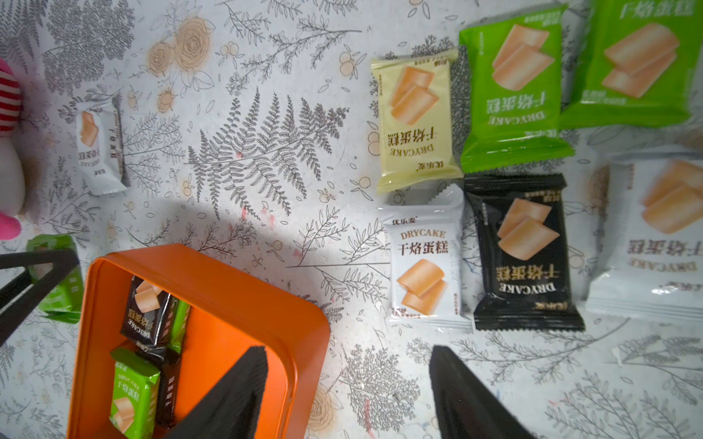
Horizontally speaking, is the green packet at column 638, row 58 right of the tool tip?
Yes.
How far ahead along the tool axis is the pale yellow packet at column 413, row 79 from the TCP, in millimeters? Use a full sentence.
Ignoring sideways offset, the pale yellow packet at column 413, row 79 is ahead of the fingertips along the gripper's pointing direction by 112 mm.
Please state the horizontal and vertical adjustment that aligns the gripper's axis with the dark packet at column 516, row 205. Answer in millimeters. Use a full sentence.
Aligning the claw with the dark packet at column 516, row 205 in the end effector's frame takes 96 mm right and 32 mm up.
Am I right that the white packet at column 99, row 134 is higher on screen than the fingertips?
Yes.
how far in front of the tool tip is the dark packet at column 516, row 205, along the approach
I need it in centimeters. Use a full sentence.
Measured along the approach axis, the fingertips are short of the dark packet at column 516, row 205 by 6.8 cm.
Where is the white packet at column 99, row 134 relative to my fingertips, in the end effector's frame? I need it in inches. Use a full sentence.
The fingertips will meet the white packet at column 99, row 134 after a gripper-frame move of 9.6 in left, 2.0 in up and 7.2 in forward.
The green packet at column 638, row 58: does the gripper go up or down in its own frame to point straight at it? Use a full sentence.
In the gripper frame, the vertical direction toward the green packet at column 638, row 58 is up.
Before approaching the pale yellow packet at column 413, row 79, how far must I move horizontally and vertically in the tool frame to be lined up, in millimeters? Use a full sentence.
Aligning the claw with the pale yellow packet at column 413, row 79 in the gripper's frame takes 40 mm right and 92 mm up.
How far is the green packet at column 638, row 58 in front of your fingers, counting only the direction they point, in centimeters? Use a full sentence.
Measured along the approach axis, the fingertips are short of the green packet at column 638, row 58 by 8.3 cm.
